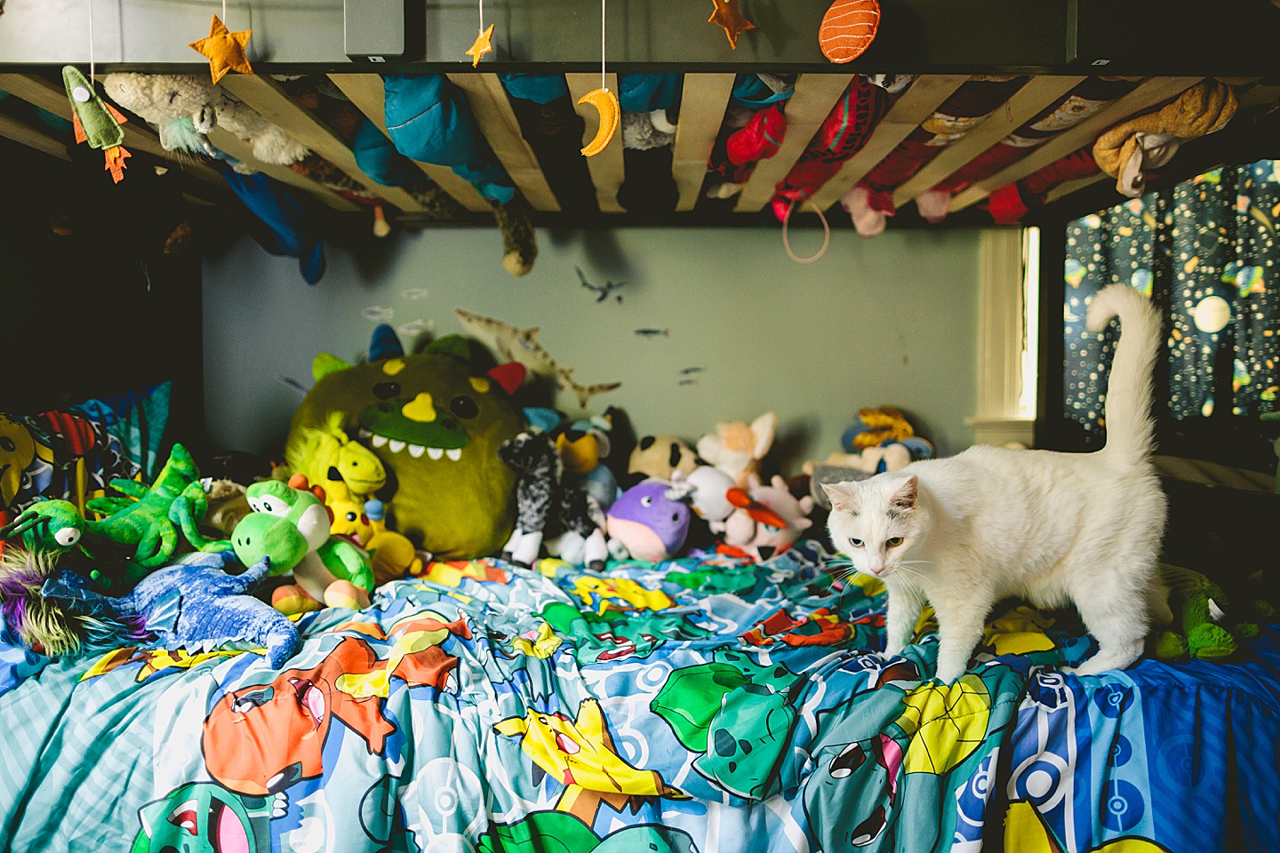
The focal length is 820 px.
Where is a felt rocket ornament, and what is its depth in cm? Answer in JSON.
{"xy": [96, 121], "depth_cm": 86.6}
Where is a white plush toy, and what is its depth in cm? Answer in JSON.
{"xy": [198, 114], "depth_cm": 98.1}
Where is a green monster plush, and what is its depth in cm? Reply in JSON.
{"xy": [428, 437], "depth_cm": 138.9}
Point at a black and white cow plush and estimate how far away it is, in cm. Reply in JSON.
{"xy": [549, 506], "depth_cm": 141.4}
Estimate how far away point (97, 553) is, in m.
1.060
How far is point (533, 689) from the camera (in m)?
0.941
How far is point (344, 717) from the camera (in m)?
0.896
